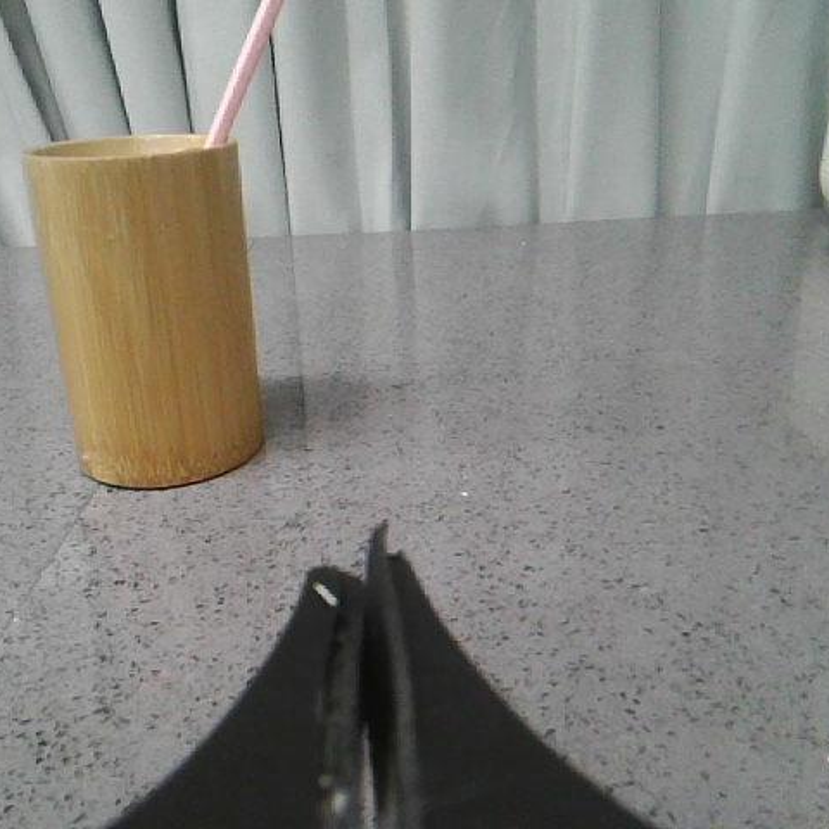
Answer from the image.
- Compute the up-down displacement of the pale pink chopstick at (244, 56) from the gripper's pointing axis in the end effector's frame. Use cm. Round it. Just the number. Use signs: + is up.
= 8
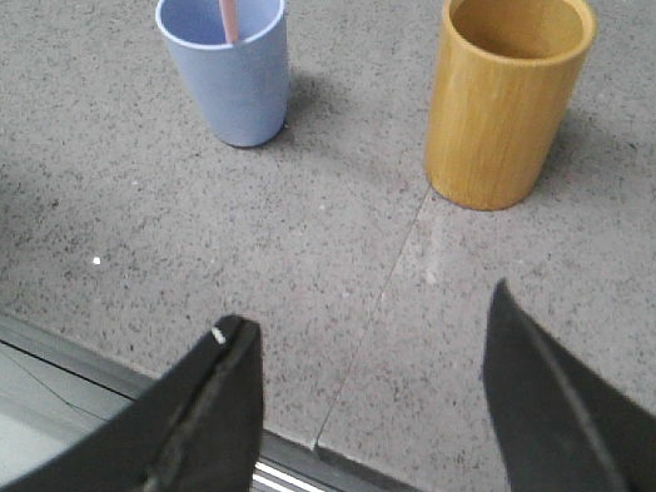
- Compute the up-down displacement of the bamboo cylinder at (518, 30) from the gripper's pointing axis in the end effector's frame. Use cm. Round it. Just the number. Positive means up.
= 3
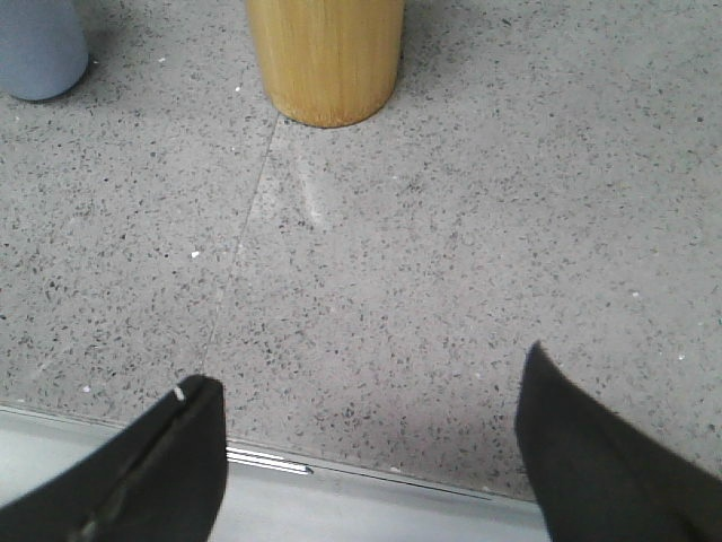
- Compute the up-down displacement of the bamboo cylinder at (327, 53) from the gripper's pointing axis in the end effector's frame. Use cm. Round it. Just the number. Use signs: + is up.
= 7
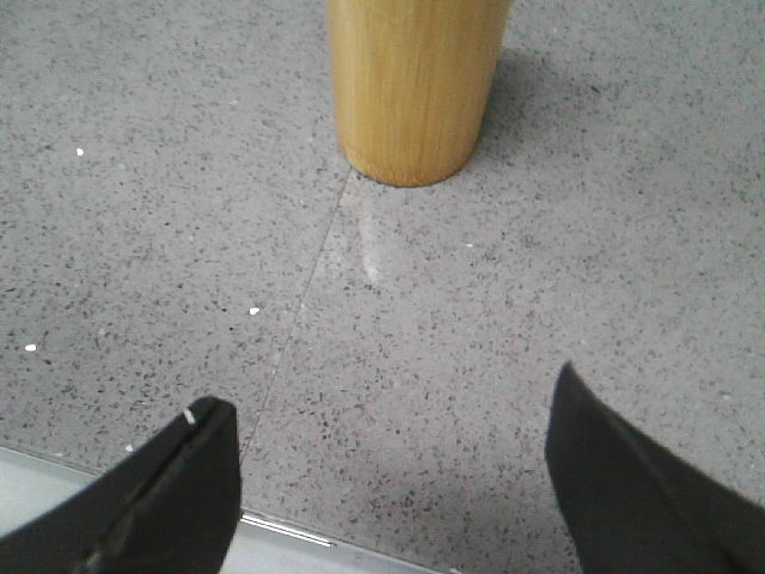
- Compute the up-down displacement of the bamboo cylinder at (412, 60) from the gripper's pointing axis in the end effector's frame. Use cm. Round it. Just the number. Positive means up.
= 7
